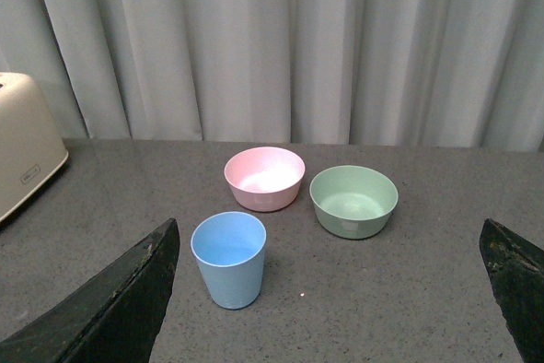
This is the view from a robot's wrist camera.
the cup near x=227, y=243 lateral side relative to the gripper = left
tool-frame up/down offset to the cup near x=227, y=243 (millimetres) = 234 down
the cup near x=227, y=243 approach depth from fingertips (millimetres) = 229
